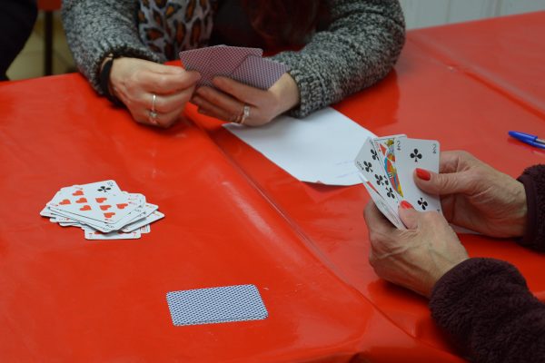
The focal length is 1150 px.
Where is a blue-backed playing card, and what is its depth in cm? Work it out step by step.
Position in the image: (216, 305)
Edges: (168, 307), (262, 303)
Apparent span = sqrt((262 - 168)**2 + (307 - 303)**2) = 94 px
True span ~ 8.4 cm
Depth = focal length * true span / apparent span = 1150 * 8.4 / 94 = 102.8 cm
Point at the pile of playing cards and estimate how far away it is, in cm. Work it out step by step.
Position in the image: (103, 210)
Edges: (46, 204), (163, 216)
Apparent span = sqrt((163 - 46)**2 + (216 - 204)**2) = 118 px
True span ~ 11.6 cm
Depth = focal length * true span / apparent span = 1150 * 11.6 / 118 = 113.1 cm
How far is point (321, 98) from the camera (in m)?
1.40
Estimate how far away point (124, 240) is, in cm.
109.7
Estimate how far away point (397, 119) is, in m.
1.38
